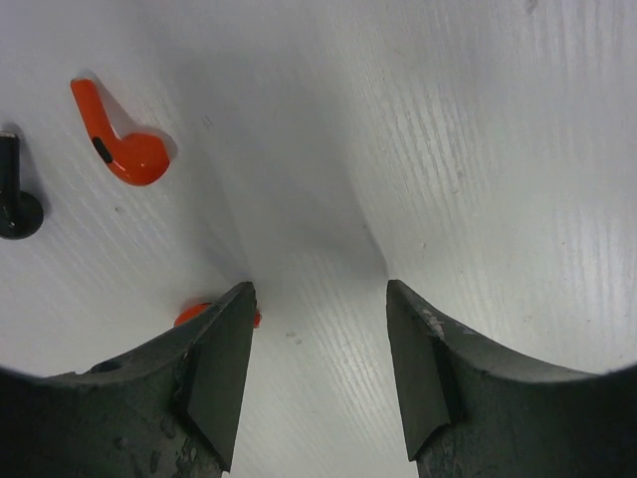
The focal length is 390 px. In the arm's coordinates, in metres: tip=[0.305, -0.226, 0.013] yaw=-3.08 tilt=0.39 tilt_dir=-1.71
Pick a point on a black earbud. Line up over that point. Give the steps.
Black earbud: at (21, 209)
Spot straight below the gripper: (318, 285)
Gap right in the image ≈ -0.090 m
Gap up in the image ≈ 0.041 m
Image right, in the arm's axes = (cos(yaw), sin(yaw)) = (cos(-3.08), sin(-3.08)) = (-0.998, -0.062)
Image up, in the arm's axes = (-sin(yaw), cos(yaw)) = (0.062, -0.998)
Move = gap right · image right + gap up · image up = -0.090 · (-0.998, -0.062) + 0.041 · (0.062, -0.998) = (0.092, -0.035) m
New position = tip + move = (0.305, -0.226) + (0.092, -0.035) = (0.397, -0.261) m
Distance to move = √(0.092² + (-0.035)²) = 0.098 m
Already lined up (within 0.02 m)? 0.098 ≥ 0.02, so no
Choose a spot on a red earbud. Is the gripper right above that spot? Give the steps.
Red earbud: at (135, 158)
Spot straight below the gripper: (318, 285)
Gap right in the image ≈ -0.052 m
Gap up in the image ≈ 0.055 m
Image right, in the arm's axes = (cos(yaw), sin(yaw)) = (cos(-3.08), sin(-3.08)) = (-0.998, -0.062)
Image up, in the arm's axes = (-sin(yaw), cos(yaw)) = (0.062, -0.998)
Move = gap right · image right + gap up · image up = -0.052 · (-0.998, -0.062) + 0.055 · (0.062, -0.998) = (0.055, -0.052) m
New position = tip + move = (0.305, -0.226) + (0.055, -0.052) = (0.360, -0.278) m
Distance to move = √(0.055² + (-0.052)²) = 0.076 m
Lined up (within 0.02 m)? 0.076 ≥ 0.02, so no
